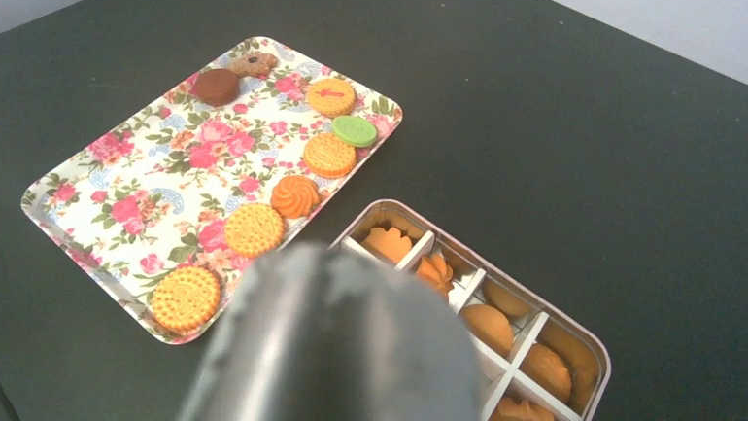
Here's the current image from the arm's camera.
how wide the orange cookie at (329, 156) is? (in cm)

5 cm

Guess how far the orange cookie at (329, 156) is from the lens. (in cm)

39 cm

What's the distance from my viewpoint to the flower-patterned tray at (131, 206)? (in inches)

14 in

